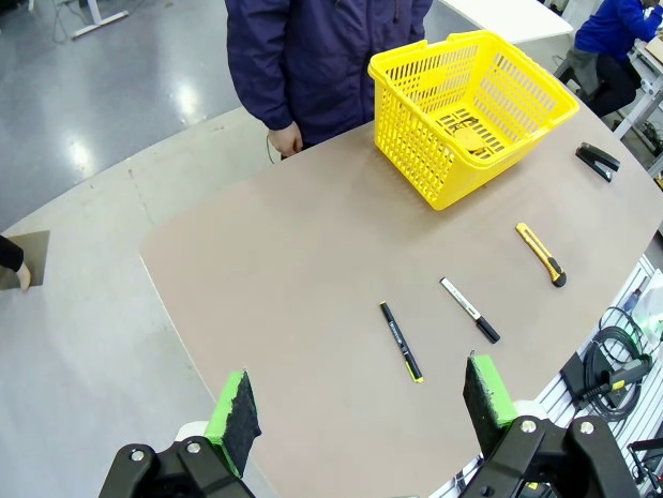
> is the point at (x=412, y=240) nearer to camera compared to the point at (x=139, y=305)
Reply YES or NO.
YES
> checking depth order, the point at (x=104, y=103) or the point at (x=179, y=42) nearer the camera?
the point at (x=104, y=103)
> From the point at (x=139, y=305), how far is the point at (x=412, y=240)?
1.21 metres
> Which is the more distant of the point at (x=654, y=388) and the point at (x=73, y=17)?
the point at (x=73, y=17)
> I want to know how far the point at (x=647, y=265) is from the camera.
0.87 metres
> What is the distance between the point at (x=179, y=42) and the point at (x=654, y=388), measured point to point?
2.96 metres
